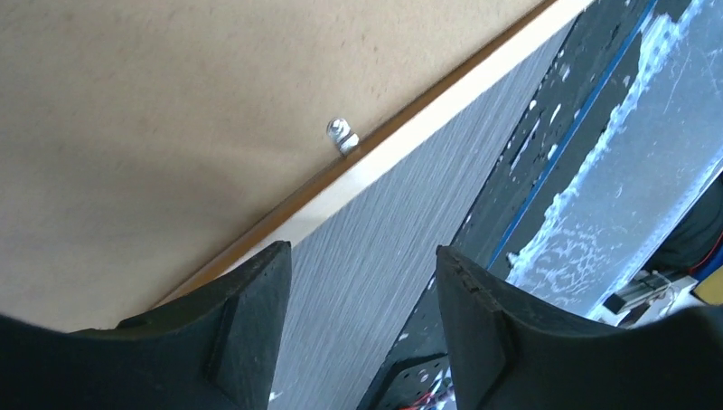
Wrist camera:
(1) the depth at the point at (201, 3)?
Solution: That's 110 millimeters.
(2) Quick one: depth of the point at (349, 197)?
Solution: It's roughly 168 millimeters from the lens.
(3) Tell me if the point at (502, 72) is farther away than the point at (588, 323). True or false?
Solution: True.
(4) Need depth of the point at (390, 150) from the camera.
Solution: About 162 millimeters.
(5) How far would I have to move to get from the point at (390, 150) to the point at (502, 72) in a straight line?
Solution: Around 62 millimeters.
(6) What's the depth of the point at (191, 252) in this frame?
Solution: Maybe 159 millimeters.
